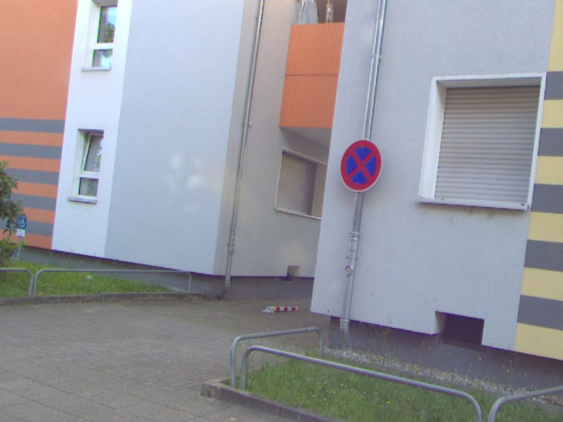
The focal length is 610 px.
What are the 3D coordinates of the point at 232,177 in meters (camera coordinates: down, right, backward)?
(-0.62, -0.92, -12.35)

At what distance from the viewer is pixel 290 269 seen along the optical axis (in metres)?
14.9

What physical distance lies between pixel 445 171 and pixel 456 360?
2.09 metres

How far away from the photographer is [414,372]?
20.8 ft

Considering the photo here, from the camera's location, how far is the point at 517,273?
6.03m

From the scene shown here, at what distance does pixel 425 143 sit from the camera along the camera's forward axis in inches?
270

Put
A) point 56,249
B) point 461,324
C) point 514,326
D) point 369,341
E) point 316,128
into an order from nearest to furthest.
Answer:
point 514,326 → point 461,324 → point 369,341 → point 316,128 → point 56,249

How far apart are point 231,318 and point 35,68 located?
27.9 feet

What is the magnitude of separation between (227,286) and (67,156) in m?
5.04

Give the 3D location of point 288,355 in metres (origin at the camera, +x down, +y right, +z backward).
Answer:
(1.70, 0.09, -7.45)

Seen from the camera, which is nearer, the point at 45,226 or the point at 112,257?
the point at 112,257

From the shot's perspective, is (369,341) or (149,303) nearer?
(369,341)

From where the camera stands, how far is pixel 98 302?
10443 millimetres

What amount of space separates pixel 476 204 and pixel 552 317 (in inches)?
60.0

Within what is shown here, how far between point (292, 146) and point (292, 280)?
3.14m

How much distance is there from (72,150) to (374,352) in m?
9.75

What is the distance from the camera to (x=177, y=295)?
11.7 meters

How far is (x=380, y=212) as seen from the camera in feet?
23.3

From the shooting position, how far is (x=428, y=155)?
6.83m

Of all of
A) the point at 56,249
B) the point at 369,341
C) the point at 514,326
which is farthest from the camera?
the point at 56,249

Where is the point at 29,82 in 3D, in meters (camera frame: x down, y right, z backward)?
(-2.81, -5.75, -15.45)

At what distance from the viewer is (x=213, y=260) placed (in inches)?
477

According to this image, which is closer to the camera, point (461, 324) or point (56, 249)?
point (461, 324)
